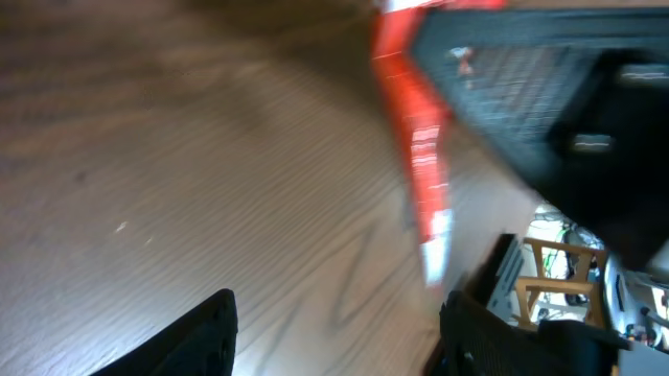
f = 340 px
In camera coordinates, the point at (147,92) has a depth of 21.5 centimeters.
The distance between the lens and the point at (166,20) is 22.5 centimeters.
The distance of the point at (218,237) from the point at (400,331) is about 23.9 centimeters.
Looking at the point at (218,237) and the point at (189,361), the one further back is the point at (218,237).
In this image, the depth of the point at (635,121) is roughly 9.5 centimeters.
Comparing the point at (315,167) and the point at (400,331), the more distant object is the point at (400,331).
